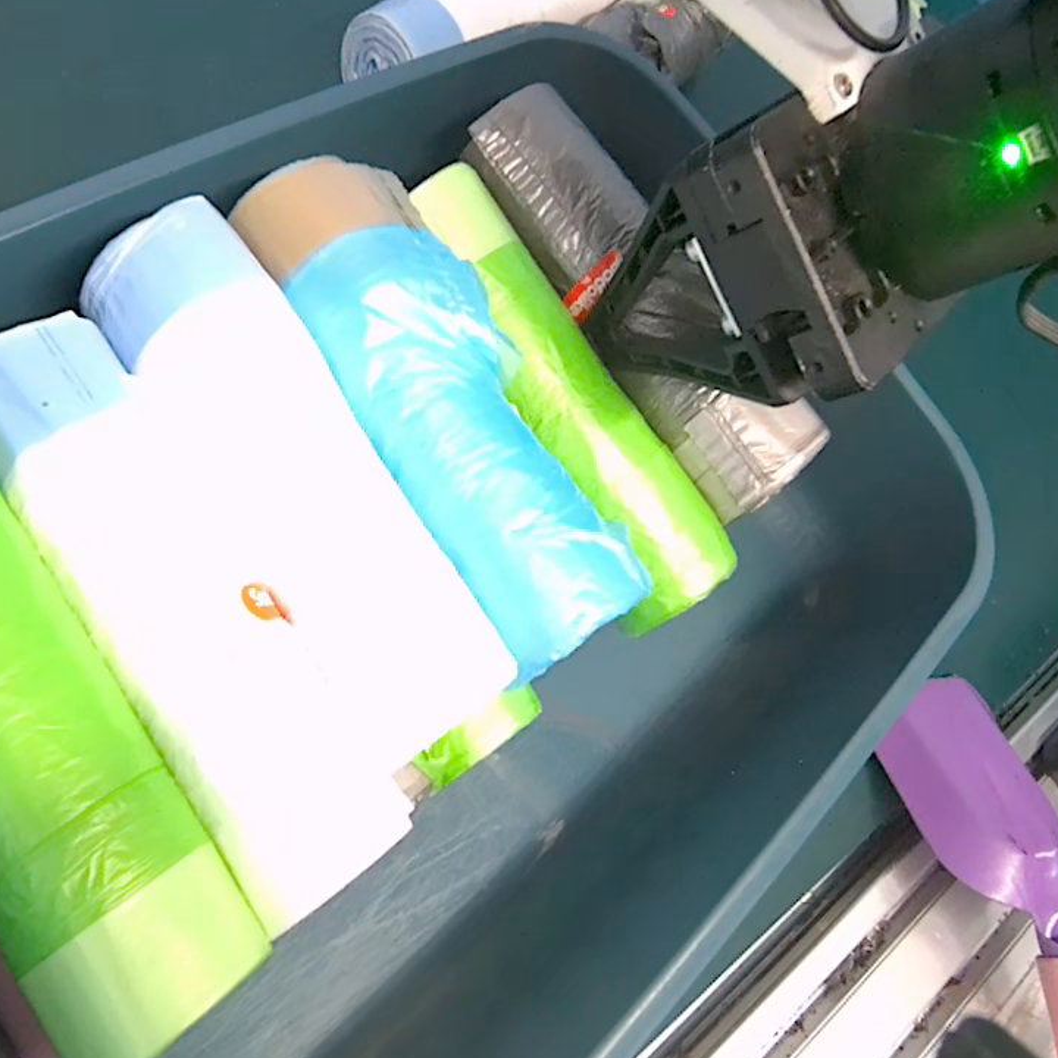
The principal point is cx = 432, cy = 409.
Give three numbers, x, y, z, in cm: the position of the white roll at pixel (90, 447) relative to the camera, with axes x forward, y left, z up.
(22.8, 7.6, 0.9)

